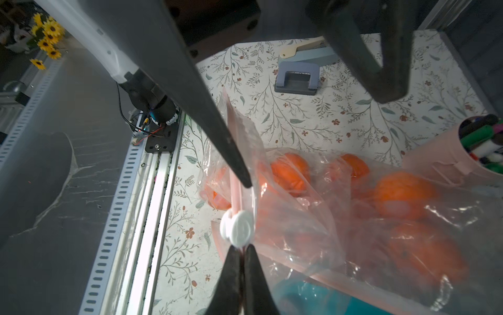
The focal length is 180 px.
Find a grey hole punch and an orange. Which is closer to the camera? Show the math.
Grey hole punch: at (294, 82), depth ≈ 45.9 cm
Orange: at (404, 193), depth ≈ 23.8 cm
Depths: 23.8 < 45.9
Closer to the camera: orange
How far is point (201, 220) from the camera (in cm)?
35.9
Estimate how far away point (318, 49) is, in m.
0.47
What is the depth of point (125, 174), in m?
0.41
